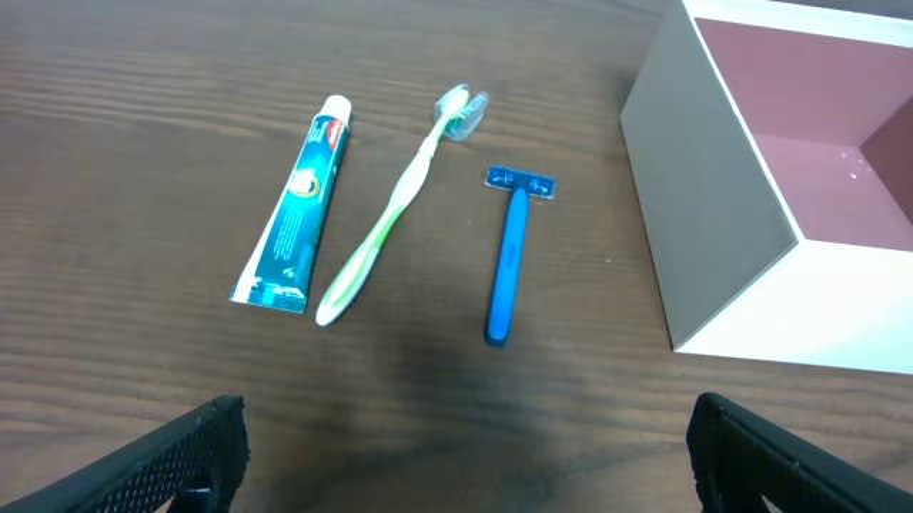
[INFO] sideways offset of the toothpaste located at (274, 282) from fingertips: 3.4 inches left
[INFO] the blue razor located at (528, 184) lateral side vs the fingertips: Right
[INFO] the blue razor located at (528, 184) forward distance from tips along the gripper's pointing direction: 7.9 inches
